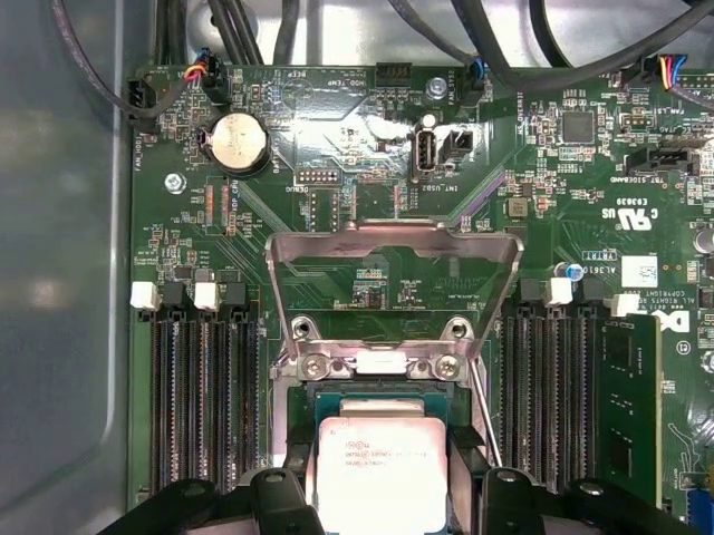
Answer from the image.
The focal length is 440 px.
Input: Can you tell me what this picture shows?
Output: It shows a green computer motherboard seen from above, with a processor held near the gripper at the bottom of the view.
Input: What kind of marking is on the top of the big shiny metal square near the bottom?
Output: It has a few lines of small printed text, including the word Intel.
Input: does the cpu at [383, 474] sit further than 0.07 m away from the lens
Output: yes
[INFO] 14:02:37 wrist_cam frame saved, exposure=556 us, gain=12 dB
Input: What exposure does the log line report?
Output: The log line reports an exposure of 556 us.
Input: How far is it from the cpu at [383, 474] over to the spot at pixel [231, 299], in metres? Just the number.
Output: 0.075
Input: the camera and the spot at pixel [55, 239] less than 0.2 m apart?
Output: yes
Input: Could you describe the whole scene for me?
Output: A green circuit board sits inside a grey metal case, with dark cables running along the top. An open metal frame stands around the processor area in the middle, with dark memory slots on both sides. Black gripper parts reach in from the bottom edge around a shiny processor.
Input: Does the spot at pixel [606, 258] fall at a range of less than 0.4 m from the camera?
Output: yes
